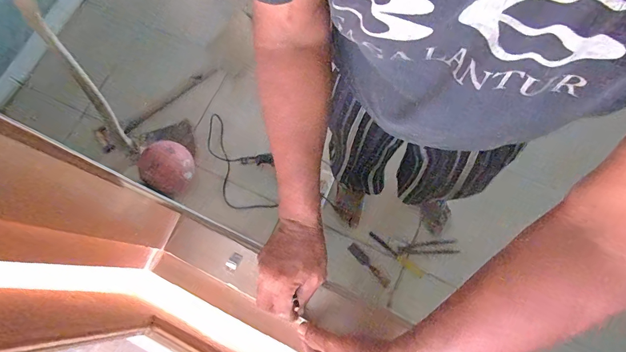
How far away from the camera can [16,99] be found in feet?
4.71

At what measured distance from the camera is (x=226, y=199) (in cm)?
143.2

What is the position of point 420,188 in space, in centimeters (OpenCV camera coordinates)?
(29.5, 3.5, 97.8)

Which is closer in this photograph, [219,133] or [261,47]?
[261,47]

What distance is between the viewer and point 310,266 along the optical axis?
45.0 cm

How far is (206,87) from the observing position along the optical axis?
1.63m

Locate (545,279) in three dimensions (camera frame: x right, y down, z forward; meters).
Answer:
(0.184, 0.082, 0.282)

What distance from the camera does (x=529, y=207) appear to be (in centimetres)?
123.6

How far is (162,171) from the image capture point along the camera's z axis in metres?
1.30

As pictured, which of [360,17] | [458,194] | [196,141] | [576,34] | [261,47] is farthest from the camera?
[196,141]

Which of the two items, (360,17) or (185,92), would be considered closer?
(360,17)

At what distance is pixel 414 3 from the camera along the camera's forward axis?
0.777 feet

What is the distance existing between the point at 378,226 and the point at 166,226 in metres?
0.97

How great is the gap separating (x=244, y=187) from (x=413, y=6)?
4.210ft

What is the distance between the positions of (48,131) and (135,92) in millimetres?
531

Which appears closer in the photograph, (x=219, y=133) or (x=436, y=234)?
(x=436, y=234)

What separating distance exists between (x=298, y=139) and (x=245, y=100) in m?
1.17

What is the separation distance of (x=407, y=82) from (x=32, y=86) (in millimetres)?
1672

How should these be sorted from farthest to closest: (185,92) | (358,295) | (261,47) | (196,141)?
(185,92) → (196,141) → (358,295) → (261,47)

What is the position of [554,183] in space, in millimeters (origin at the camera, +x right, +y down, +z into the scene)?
(815, 26, 1197)

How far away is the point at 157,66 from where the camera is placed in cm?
148.9

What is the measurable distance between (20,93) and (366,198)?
1429mm

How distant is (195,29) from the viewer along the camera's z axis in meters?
1.59
